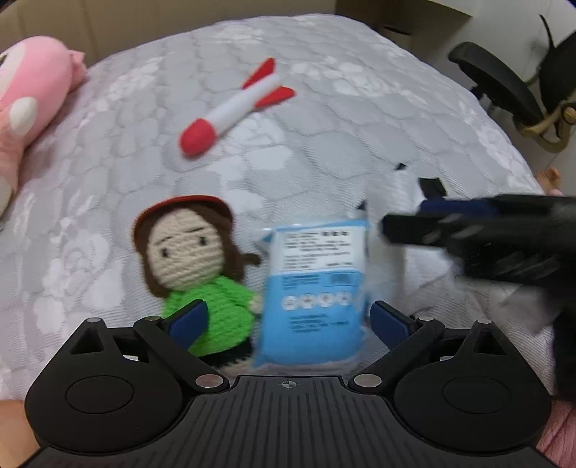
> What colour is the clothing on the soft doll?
The doll's clothing is bright green.
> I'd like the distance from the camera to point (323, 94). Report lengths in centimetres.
approximately 33.6 centimeters
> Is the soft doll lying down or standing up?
The doll is lying down on the bed.
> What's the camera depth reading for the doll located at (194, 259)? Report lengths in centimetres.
approximately 16.1 centimeters
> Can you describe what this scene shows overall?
Several items lie on a bed with a patterned quilted cover, including a soft doll, a rectangular pack and a long object with bright ends. A black gripper fills the near edge of the view, and part of a plush item shows on the left. A dark chair is partly visible in the top right corner.
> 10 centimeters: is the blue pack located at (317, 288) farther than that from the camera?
yes
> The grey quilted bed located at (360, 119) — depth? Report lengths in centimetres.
approximately 31.2 centimeters
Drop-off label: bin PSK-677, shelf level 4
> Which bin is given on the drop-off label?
Bin PSK-677
